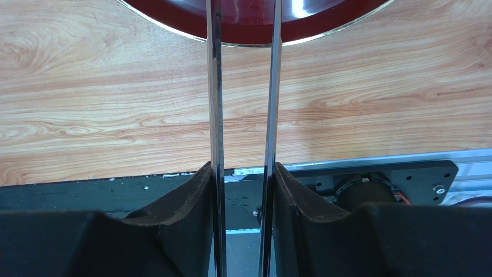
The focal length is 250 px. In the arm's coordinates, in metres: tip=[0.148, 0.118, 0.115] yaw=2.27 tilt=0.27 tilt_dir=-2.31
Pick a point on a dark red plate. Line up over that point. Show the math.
Dark red plate: at (313, 17)
Spot straight below the gripper: (247, 91)
Gap right in the image ~ 0.052 m
Gap up in the image ~ 0.065 m
Image right, in the arm's axes = (cos(yaw), sin(yaw)) = (cos(2.27), sin(2.27)) = (-0.644, 0.765)
Image up, in the arm's axes = (-sin(yaw), cos(yaw)) = (-0.765, -0.644)
Move = gap right * image right + gap up * image up = 0.052 * (-0.644, 0.765) + 0.065 * (-0.765, -0.644) = (-0.083, -0.002) m
New position = tip + move = (0.148, 0.118) + (-0.083, -0.002) = (0.065, 0.116) m
Length of the move = sqrt((-0.083)**2 + (-0.002)**2) = 0.083 m
Lined up to begin with (within 0.02 m)? 0.083 >= 0.02, so no
